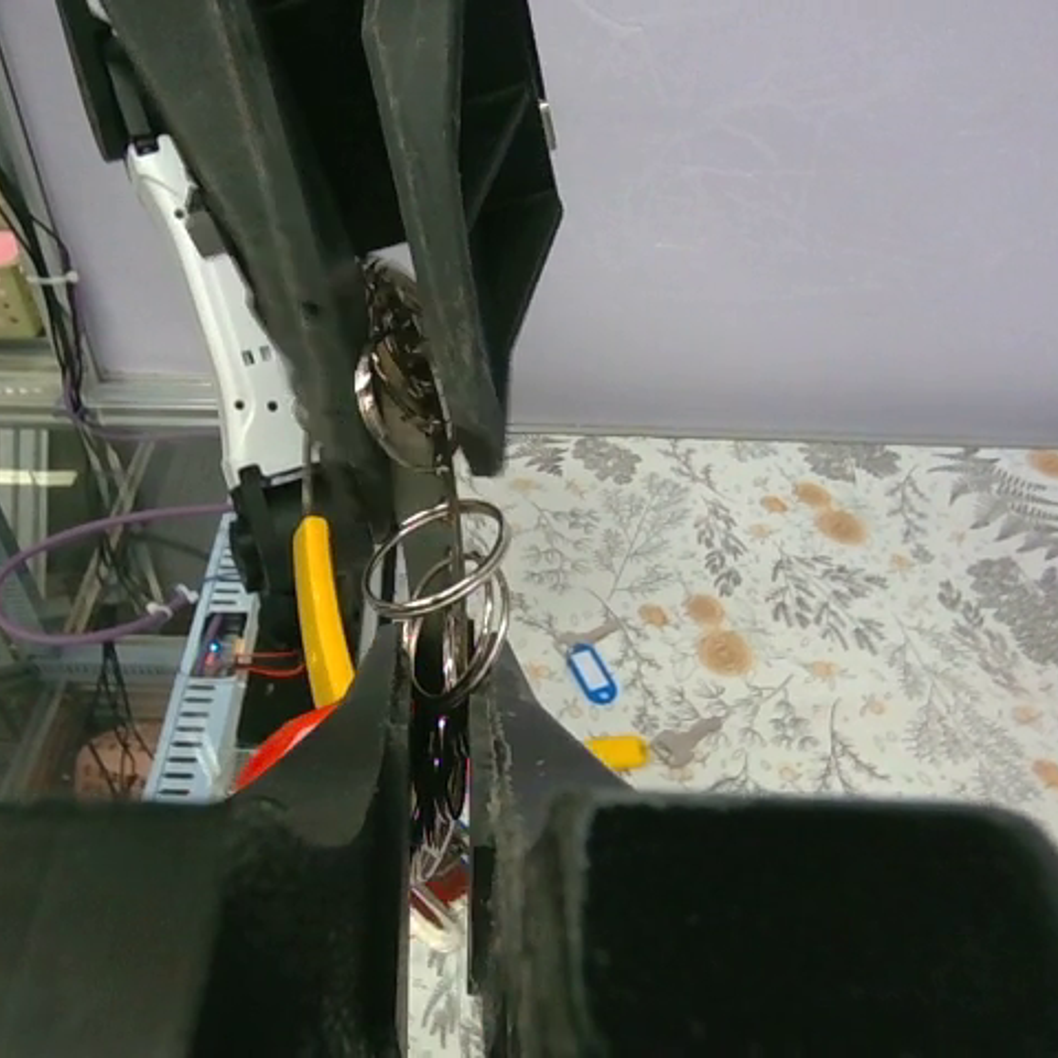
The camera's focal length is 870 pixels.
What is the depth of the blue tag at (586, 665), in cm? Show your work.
Physical span ~ 4.5 cm
Endpoints: (575, 645), (607, 701)
Span in pixels = sqrt((607 - 575)**2 + (701 - 645)**2) = 64 px
Distance from the camera = focal length * physical span / span in pixels = 870 * 4.5 / 64 = 61.2 cm
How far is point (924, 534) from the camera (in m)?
0.691
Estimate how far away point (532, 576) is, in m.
0.646
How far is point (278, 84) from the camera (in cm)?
12.5
